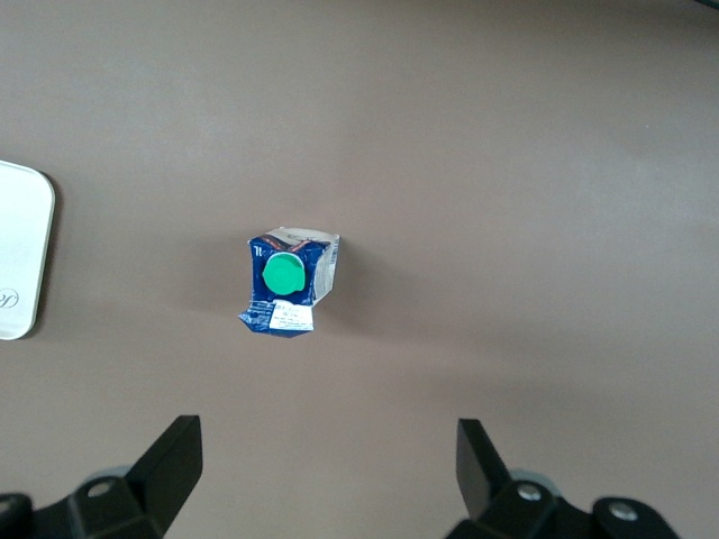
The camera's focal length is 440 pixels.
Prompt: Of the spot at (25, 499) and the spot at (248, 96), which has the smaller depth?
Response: The spot at (25, 499)

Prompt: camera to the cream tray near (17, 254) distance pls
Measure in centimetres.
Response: About 53.7 cm

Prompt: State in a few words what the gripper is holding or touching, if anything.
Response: Nothing, it's empty

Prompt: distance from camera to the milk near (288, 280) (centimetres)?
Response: About 35.2 cm

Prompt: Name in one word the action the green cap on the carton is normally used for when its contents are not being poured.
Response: Sealing

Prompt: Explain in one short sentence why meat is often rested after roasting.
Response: Resting lets the juices redistribute so the meat stays moist when cut.

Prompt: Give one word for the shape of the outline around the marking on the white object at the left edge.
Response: Oval

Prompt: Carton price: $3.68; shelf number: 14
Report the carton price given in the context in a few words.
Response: $3.68

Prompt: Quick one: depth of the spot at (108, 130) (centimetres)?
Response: About 52.2 cm

